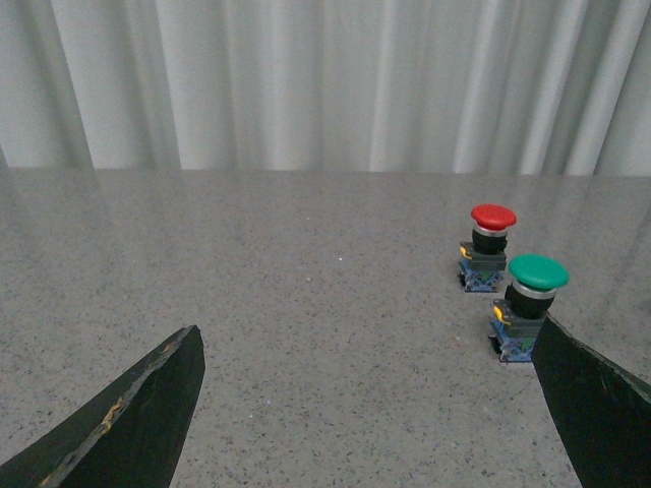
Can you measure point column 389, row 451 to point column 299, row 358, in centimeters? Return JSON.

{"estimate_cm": 9.5}

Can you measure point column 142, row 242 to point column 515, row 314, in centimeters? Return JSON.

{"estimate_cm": 39.0}

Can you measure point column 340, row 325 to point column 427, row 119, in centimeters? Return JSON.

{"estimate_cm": 45.6}

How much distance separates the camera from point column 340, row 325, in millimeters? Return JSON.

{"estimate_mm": 336}

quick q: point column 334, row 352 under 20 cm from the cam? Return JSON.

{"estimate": false}

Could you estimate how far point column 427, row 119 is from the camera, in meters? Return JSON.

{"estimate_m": 0.664}

